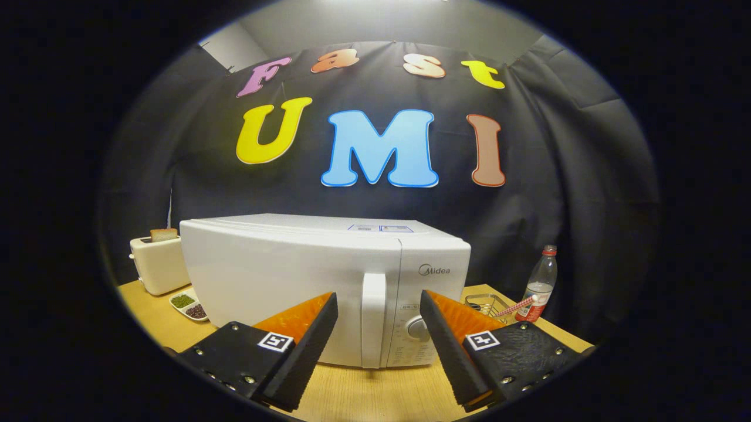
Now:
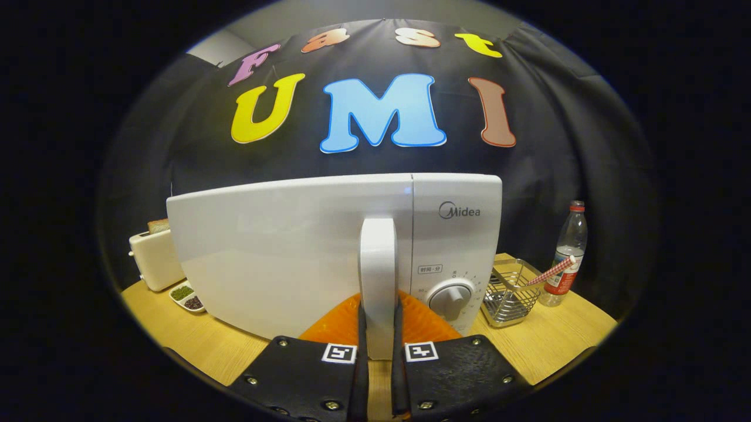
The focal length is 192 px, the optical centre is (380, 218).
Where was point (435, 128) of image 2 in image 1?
[429, 169]
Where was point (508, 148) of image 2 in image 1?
[496, 187]
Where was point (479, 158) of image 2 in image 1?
[468, 197]
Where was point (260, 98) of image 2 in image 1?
[267, 118]
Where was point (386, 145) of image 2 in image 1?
[383, 183]
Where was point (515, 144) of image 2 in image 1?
[504, 183]
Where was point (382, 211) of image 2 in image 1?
[377, 268]
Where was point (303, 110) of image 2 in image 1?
[307, 137]
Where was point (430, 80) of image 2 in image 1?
[430, 117]
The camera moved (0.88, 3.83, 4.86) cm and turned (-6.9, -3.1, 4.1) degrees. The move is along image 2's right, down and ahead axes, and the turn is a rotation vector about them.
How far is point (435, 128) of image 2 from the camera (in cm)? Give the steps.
Same point in image 1: (429, 169)
Lens distortion: too large to triangulate
Depth by eye ≈ 44.6 cm
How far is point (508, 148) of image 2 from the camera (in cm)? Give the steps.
Same point in image 1: (496, 187)
Lens distortion: too large to triangulate
Depth by eye ≈ 46.1 cm
